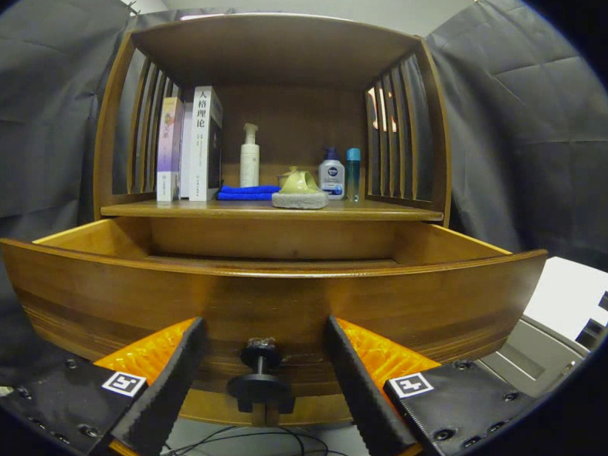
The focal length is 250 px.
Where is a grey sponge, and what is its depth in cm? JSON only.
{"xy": [285, 199], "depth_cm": 34.8}
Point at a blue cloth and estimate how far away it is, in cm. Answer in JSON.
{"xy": [257, 188], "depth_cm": 51.9}
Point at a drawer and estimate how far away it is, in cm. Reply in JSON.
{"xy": [123, 275], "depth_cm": 14.1}
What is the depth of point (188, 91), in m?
0.609
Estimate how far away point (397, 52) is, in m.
0.355
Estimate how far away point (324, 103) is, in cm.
63.7
